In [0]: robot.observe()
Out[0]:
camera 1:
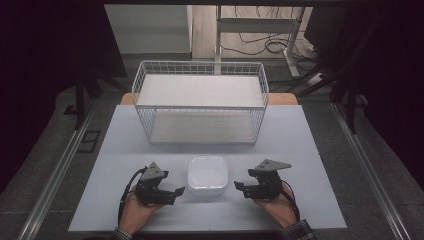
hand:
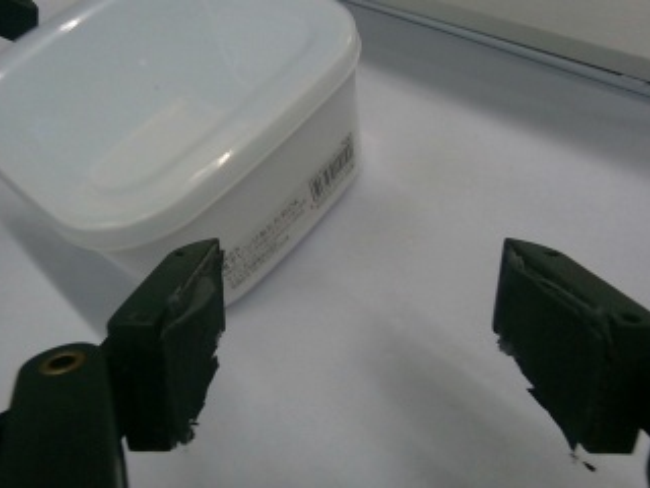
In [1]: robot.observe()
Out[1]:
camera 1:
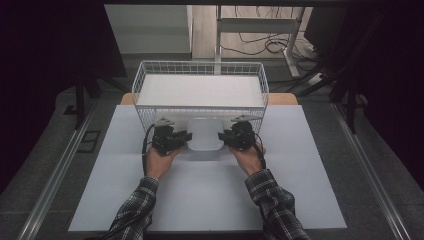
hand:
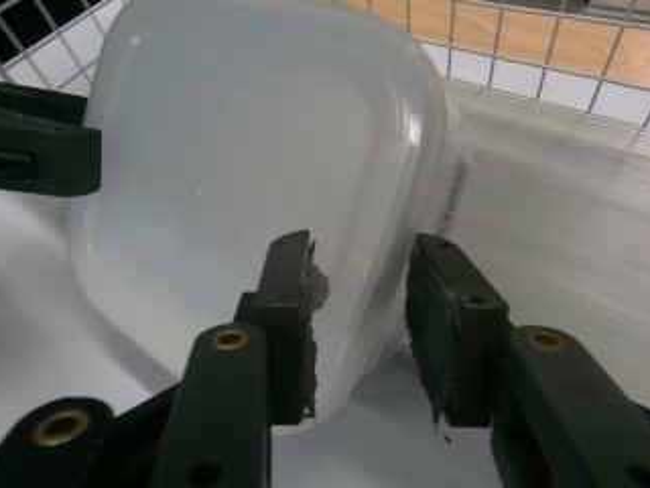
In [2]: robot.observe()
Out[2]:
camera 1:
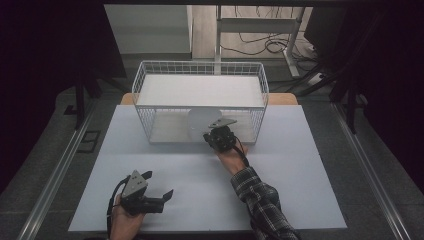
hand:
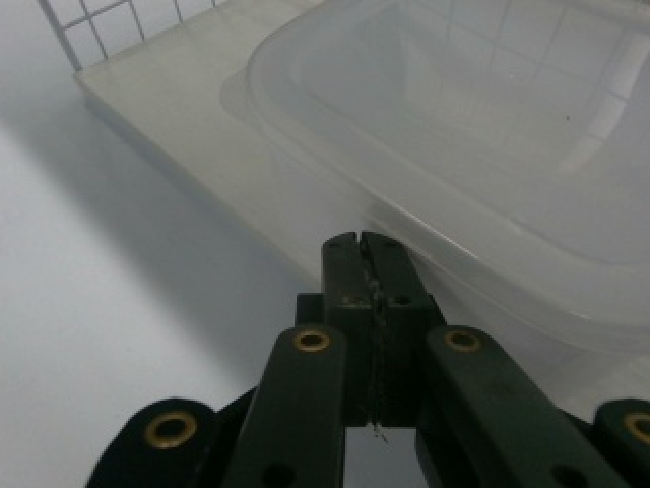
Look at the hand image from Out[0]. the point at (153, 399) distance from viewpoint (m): 0.066
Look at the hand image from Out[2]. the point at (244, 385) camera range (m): 0.150
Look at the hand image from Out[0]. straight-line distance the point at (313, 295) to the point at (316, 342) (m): 0.018
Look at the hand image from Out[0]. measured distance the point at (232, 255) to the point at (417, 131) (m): 0.105
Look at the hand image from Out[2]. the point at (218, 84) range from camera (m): 0.221
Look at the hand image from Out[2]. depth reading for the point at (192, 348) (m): 0.158
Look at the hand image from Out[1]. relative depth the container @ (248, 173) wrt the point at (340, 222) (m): 0.024
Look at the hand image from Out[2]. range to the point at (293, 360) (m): 0.066
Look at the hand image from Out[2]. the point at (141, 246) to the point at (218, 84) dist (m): 0.093
